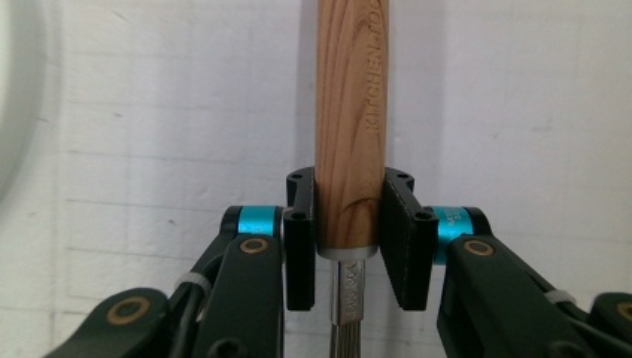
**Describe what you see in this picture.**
A black gripper with blue parts holds a kitchen utensil by its brown handle above a white surface with faint lines.

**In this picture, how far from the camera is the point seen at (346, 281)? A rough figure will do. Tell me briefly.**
About 90mm.

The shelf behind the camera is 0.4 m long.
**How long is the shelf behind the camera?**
0.4 m

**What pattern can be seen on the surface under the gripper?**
Faint grid-like lines

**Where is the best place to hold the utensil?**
By its wooden handle

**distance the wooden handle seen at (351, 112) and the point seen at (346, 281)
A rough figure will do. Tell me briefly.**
Straight line: 46mm.

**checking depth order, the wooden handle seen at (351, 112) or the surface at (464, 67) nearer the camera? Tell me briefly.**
Going with the wooden handle seen at (351, 112).

